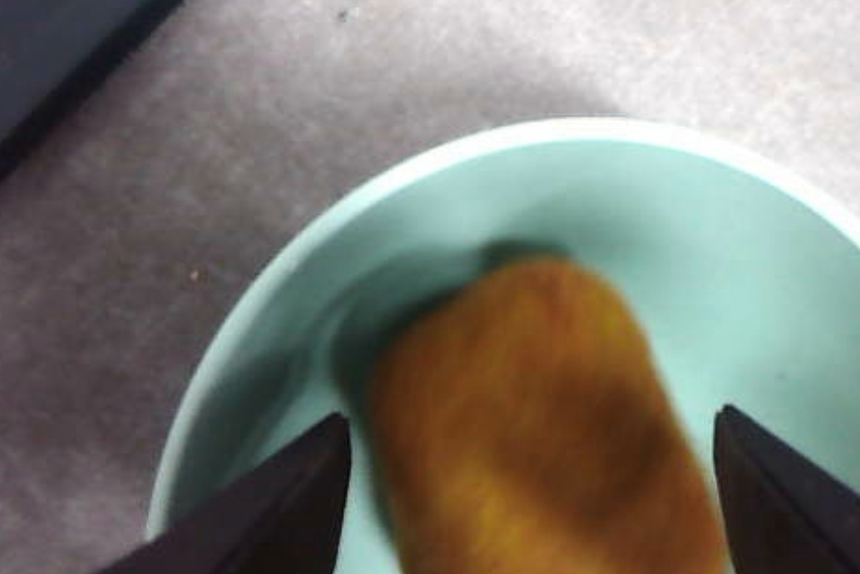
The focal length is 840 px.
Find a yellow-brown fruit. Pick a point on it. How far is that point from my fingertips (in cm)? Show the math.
Where the fingertips would meet: pixel (542, 434), depth ≈ 12.3 cm
Yellow-brown fruit: pixel (541, 474), depth ≈ 12.5 cm
Ahead = object depth - fingertip depth = 12.5 - 12.3 = 0.2 cm
Right of the fingertips ≈ 0.0 cm
Down from the fingertips ≈ 0.7 cm
Distance = √(ahead² + right² + down²) = √(0.2² + 0.0² + 0.7²) = 0.7 cm
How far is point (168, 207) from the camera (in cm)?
16.5
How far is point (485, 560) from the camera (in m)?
0.12
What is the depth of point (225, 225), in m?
0.17
